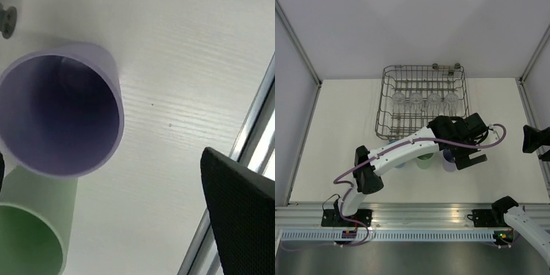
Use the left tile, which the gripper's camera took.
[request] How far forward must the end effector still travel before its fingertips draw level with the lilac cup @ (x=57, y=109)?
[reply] About 4.4 in, forward only.
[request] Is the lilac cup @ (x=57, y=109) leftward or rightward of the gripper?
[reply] It's left for the lilac cup @ (x=57, y=109).
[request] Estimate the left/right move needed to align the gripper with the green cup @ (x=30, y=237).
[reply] Probably 2.6 in left.
